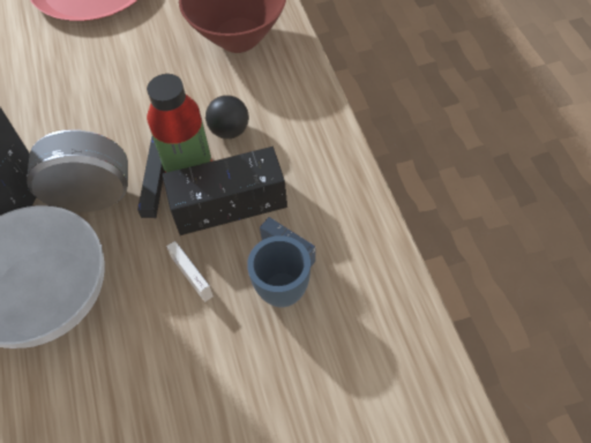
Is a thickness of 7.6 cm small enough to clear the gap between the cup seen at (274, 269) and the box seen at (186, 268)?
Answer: No.
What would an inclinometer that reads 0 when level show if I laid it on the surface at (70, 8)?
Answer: Roughly 0°.
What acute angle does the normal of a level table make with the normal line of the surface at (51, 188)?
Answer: Roughly 90°.
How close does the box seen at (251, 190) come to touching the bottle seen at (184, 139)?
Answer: Roughly 0.9 cm.
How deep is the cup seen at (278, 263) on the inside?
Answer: Roughly 4.5 cm.
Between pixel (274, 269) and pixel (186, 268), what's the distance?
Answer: Roughly 7.5 cm.
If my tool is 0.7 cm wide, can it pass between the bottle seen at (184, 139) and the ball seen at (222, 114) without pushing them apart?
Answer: Yes.
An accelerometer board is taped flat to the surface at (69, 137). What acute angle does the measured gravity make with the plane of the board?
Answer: Roughly 83°.
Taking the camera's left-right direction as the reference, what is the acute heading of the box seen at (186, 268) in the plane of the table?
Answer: Roughly 53°.
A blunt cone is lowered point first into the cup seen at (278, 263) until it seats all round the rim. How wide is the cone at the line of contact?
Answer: Roughly 4.1 cm.
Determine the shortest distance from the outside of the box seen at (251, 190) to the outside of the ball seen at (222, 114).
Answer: Roughly 4.4 cm.
